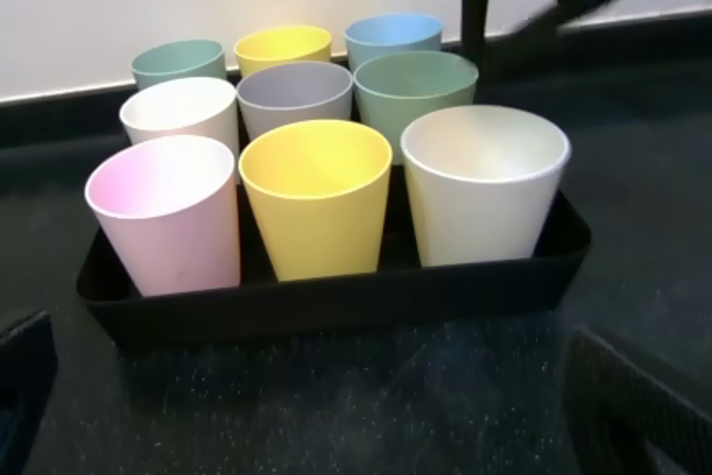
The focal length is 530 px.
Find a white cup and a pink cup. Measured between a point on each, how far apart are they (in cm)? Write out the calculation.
White cup: at (485, 152), depth ~ 28.0 cm
Pink cup: at (161, 189), depth ~ 30.0 cm
Difference across the image ~ 17.6 cm
Depth difference = 30.0 - 28.0 = 2.0 cm
Straight-line distance = sqrt(difference across the image**2 + depth difference**2) = sqrt(17.6**2 + 2.0**2) = 17.7 cm
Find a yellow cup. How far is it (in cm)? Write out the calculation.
Pixel: (314, 165)
Edge pixels: (311, 120), (327, 275)
Size in the image = sqrt((327 - 311)**2 + (275 - 120)**2) = 156 px
Physical size ~ 8.3 cm
Depth = focal length * physical size / size in the image = 530 * 8.3 / 156 = 28.2 cm
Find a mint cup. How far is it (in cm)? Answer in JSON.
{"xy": [416, 83], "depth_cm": 35.6}
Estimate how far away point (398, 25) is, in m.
0.42
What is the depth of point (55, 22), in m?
0.45
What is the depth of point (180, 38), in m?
0.46
